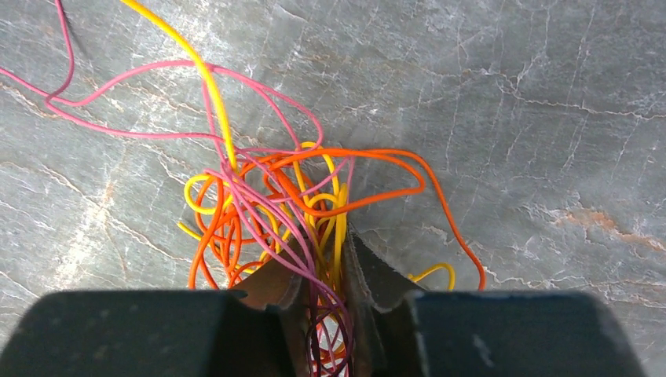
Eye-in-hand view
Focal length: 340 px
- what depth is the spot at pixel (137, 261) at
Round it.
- 17 centimetres
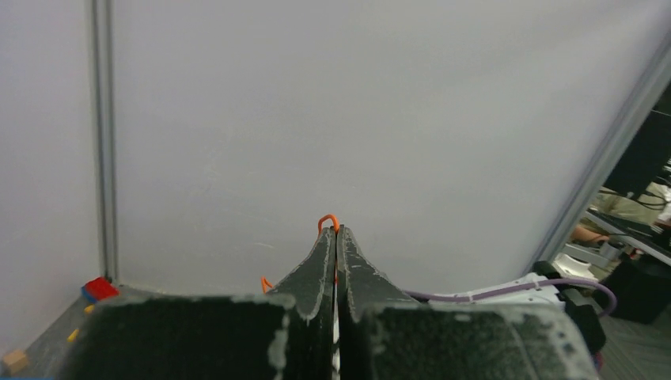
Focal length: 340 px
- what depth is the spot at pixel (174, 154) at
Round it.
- 73 centimetres
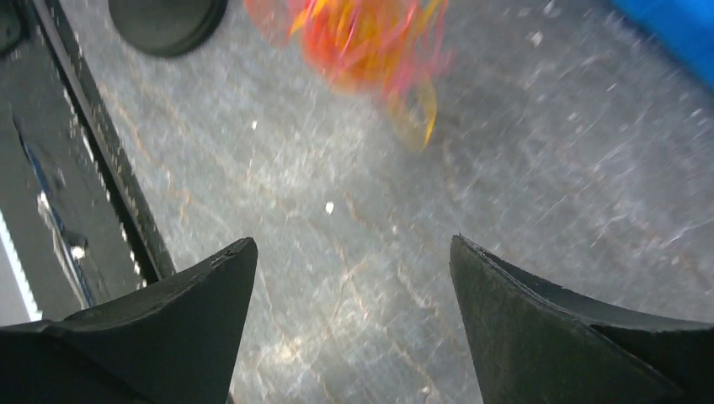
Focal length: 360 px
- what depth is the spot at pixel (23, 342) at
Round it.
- 5 centimetres
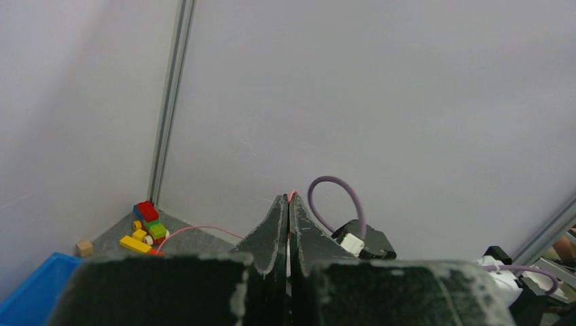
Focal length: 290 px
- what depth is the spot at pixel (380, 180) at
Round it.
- 77 centimetres
